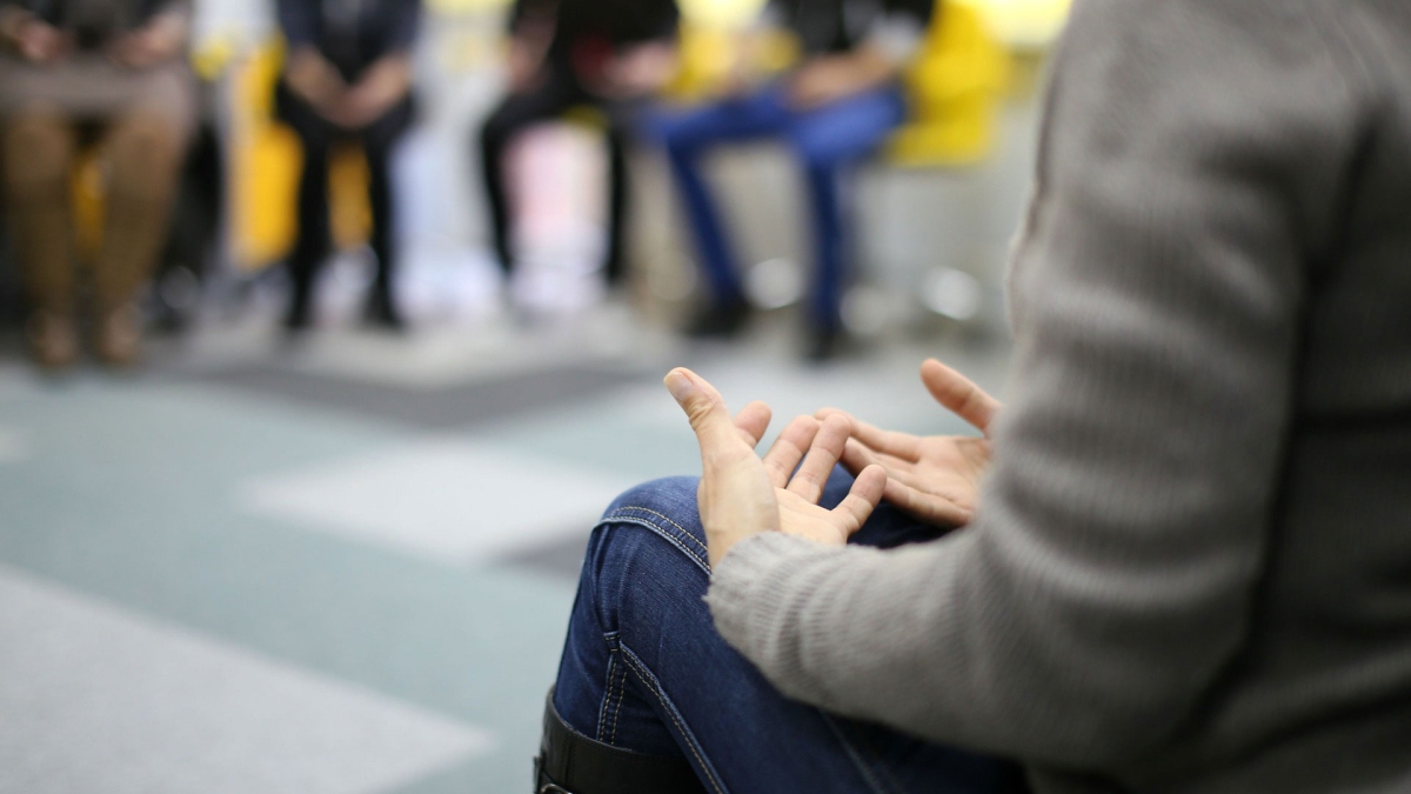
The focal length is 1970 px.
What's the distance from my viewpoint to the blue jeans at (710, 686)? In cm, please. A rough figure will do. 167 cm
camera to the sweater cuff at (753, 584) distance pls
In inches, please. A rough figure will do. 64 in
